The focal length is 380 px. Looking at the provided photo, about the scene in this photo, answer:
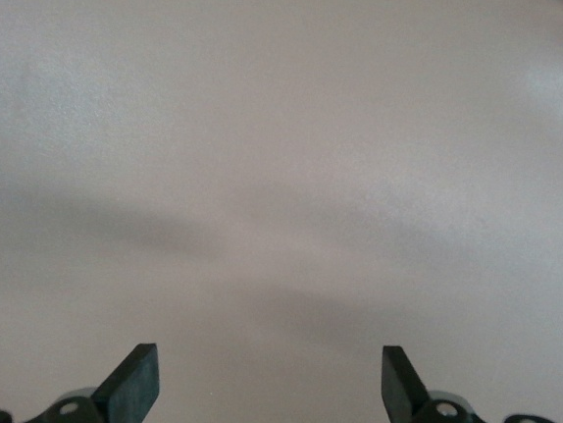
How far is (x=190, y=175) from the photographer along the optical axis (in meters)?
0.28

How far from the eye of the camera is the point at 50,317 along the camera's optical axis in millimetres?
285

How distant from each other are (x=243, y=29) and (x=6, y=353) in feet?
0.97

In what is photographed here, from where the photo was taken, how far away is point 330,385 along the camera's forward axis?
321 millimetres

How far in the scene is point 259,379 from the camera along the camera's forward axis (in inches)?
12.31

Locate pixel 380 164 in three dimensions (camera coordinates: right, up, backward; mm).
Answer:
(78, 37, -301)

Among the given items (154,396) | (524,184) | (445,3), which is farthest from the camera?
(524,184)

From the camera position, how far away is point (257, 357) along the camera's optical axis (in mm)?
310

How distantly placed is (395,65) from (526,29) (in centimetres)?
11.5

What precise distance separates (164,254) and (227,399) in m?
0.13

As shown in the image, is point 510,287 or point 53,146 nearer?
point 53,146

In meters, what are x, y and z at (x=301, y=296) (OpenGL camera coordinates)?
(0.016, -0.070, -0.307)

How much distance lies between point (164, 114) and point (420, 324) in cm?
26.9

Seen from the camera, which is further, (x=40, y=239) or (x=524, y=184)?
(x=524, y=184)

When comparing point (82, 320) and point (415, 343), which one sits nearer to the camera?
point (82, 320)

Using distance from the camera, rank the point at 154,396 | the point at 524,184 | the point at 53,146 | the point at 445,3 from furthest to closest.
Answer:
the point at 524,184, the point at 445,3, the point at 53,146, the point at 154,396

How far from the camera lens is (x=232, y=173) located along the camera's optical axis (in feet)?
0.94

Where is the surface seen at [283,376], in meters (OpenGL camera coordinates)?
(0.002, -0.139, -0.315)

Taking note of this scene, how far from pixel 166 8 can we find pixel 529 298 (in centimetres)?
38.3

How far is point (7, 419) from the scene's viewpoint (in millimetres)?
99

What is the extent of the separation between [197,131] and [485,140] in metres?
0.23

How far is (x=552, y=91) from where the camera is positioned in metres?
0.31

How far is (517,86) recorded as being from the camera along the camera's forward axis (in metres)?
0.31
